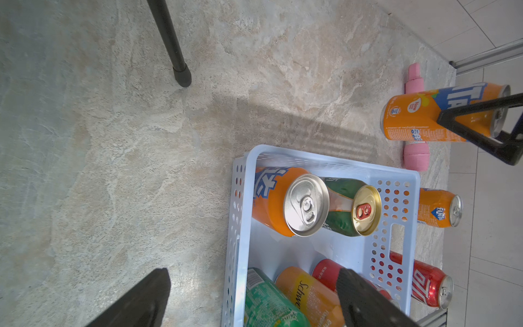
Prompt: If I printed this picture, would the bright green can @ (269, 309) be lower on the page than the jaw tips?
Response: yep

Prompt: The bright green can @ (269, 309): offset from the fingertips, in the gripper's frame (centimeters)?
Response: right 1.6, down 11.5, forward 4.6

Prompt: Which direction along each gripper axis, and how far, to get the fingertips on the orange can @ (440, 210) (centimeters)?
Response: right 32.5, down 11.1, forward 19.2

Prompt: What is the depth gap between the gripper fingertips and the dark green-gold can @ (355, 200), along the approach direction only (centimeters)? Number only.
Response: 10.0

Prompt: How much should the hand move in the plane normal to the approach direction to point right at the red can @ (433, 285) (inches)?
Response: right 12.3, down 8.6

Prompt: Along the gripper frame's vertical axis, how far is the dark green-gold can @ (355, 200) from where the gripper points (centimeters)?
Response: down 2.7

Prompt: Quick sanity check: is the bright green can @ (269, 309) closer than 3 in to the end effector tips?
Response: nope

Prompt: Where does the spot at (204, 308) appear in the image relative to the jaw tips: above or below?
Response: below

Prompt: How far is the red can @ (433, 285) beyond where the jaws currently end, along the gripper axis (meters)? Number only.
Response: 0.137

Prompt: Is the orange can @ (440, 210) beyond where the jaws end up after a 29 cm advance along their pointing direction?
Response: nope

